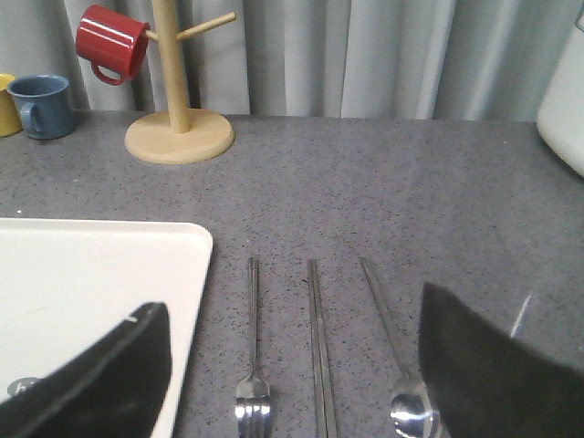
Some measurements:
the spoon located at (x=411, y=407) depth (from camera) = 32.9 cm.
camera-nearest of the silver fork located at (x=253, y=347) and the spot at pixel (x=169, y=238) = The silver fork located at (x=253, y=347).
depth at the tray located at (x=92, y=292) = 40.7 cm.
measured distance the spoon located at (x=411, y=407) to the tray located at (x=92, y=292) = 28.5 cm.
